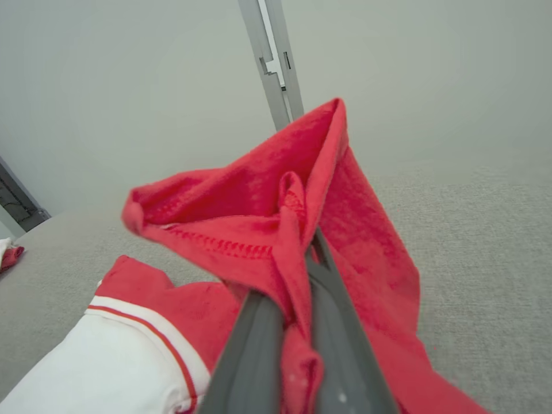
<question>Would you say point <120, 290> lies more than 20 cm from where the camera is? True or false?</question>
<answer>True</answer>
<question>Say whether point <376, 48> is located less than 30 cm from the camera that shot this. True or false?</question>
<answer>False</answer>
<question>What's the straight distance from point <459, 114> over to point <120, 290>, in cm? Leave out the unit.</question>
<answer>67.6</answer>
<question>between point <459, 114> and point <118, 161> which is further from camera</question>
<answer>point <118, 161></answer>
